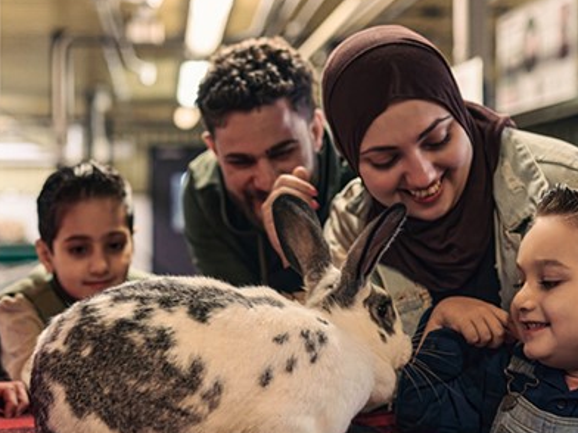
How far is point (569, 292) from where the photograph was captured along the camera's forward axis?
4.84ft

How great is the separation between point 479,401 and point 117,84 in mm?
12695

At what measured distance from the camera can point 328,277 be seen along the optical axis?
151 cm

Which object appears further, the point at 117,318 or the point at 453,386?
the point at 453,386

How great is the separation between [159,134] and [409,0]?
1320cm

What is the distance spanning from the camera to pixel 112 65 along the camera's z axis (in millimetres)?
11825

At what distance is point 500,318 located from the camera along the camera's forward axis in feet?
5.25

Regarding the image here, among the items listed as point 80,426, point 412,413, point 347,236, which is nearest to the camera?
point 80,426

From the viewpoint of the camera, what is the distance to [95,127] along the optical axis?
13507mm

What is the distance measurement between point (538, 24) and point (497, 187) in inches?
134

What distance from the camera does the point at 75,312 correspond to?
1325 mm

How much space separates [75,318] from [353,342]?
1.27 feet

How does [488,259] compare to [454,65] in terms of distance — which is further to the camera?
[454,65]

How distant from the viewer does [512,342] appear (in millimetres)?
1653

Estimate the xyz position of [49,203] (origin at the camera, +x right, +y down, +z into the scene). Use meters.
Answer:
(-0.54, -0.03, 2.15)

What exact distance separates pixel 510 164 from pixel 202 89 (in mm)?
802

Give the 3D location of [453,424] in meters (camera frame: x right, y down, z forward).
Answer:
(0.25, 0.32, 1.53)

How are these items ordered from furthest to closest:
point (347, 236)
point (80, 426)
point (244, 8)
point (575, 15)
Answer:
point (244, 8)
point (575, 15)
point (347, 236)
point (80, 426)

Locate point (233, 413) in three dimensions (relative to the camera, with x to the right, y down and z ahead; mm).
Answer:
(-70, 248, 1228)

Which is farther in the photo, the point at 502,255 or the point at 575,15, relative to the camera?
the point at 575,15

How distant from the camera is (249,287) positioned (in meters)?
1.44

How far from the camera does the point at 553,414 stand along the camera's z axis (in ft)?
4.99

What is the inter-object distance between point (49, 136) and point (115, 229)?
15.4 m
